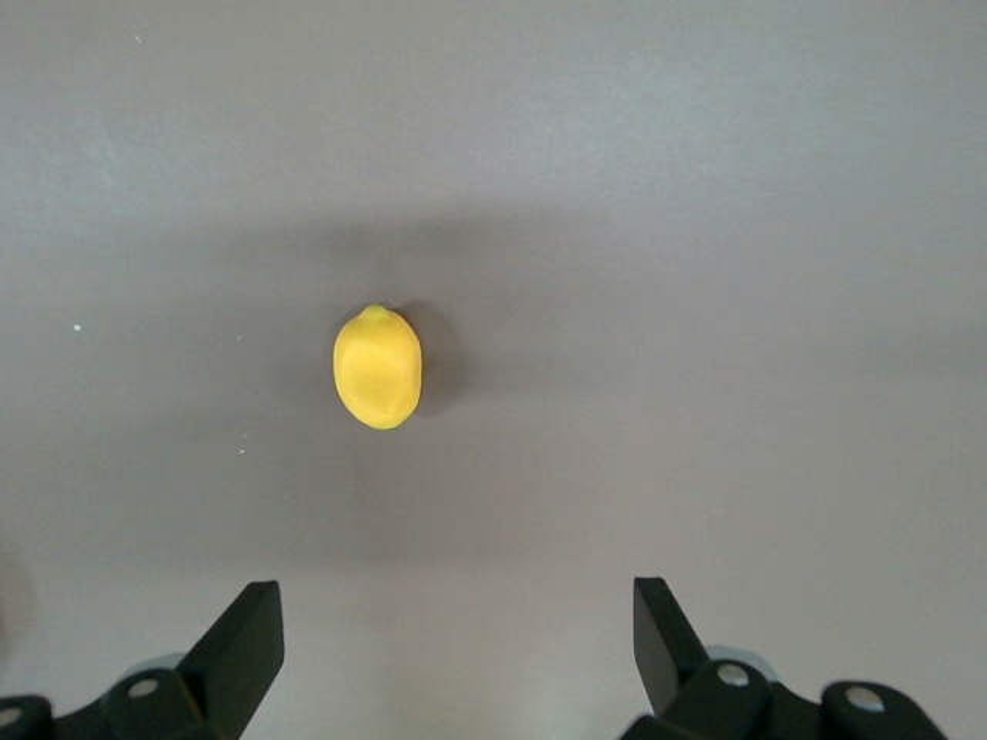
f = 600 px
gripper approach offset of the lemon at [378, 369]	10.1 in
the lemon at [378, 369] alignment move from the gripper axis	left by 2.7 in / up by 1.3 in
